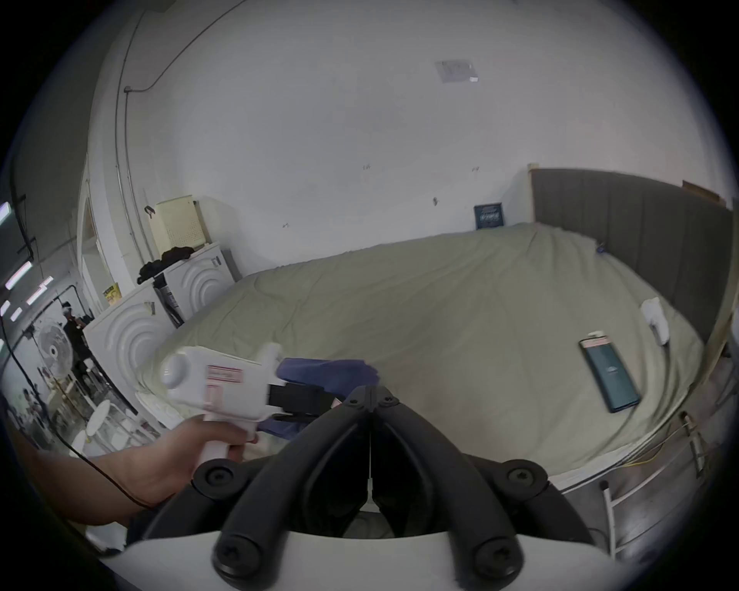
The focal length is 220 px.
Looking through the camera, pixel (440, 206) is about forty-six inches away.
Looking through the camera, pixel (455, 198) is about forty-four inches away.
Looking through the camera, pixel (402, 132) is about thirty-nine inches away.
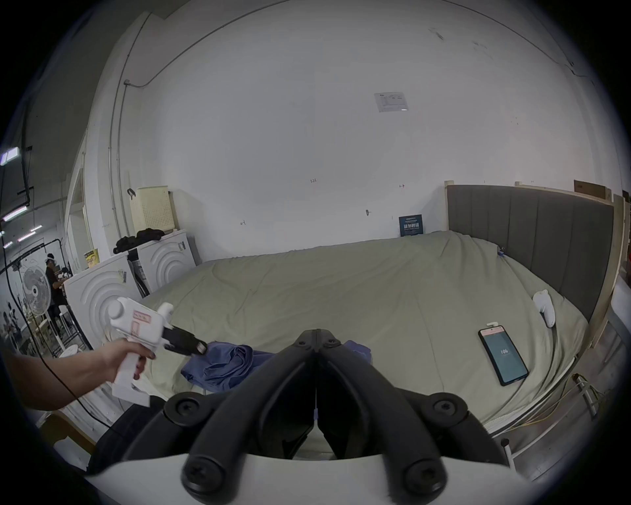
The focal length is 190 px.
Looking through the camera, pixel (248, 325) is about twenty-one inches away.
Looking through the camera, pixel (377, 280) is about twenty-six inches away.
Looking through the camera, pixel (261, 271) is about forty inches away.
